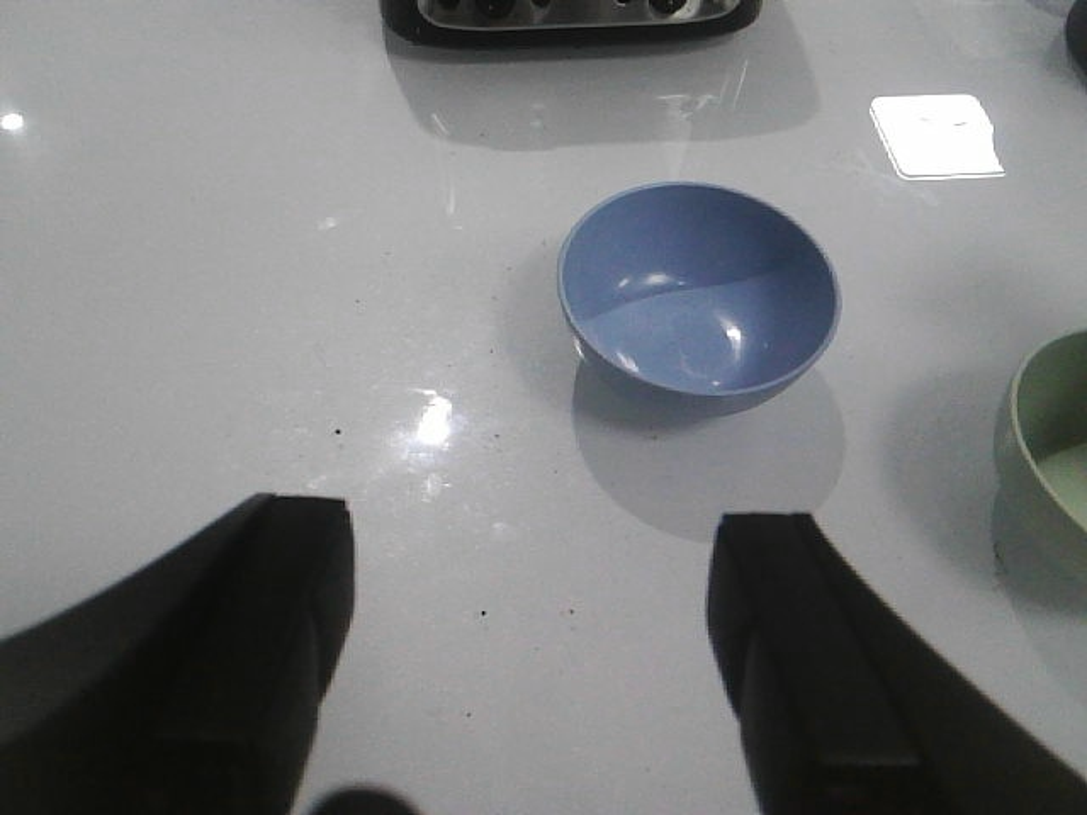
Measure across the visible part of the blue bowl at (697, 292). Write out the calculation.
Physical span ≈ 13.2 cm
Edge pixels: (563, 251), (833, 333)
Apparent span = √((833 - 563)² + (333 - 251)²) = 282 px
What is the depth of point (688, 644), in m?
0.352
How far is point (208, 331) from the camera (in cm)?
44.0
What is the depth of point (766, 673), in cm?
8.6
